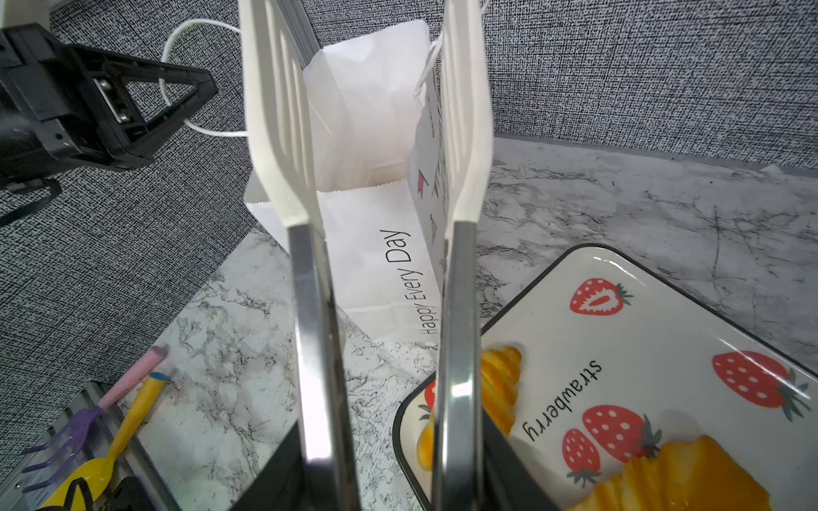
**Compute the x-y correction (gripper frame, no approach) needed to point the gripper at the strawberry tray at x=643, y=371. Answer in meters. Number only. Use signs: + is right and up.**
+0.264, -0.159

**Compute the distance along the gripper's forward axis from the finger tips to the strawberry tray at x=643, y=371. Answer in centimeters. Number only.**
14.9

